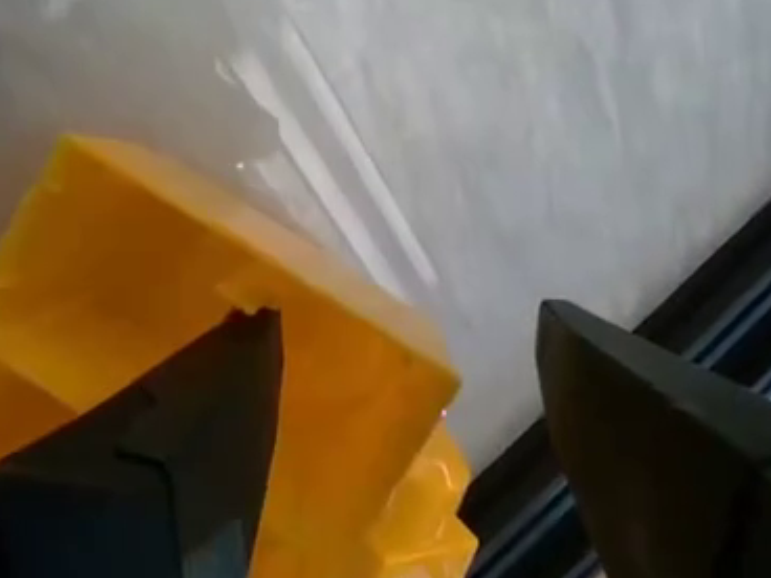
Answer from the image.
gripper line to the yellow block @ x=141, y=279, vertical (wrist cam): 1.3 centimetres up
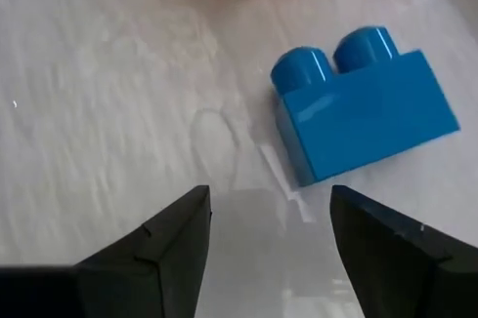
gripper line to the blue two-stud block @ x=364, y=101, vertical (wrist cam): 2.8 centimetres up
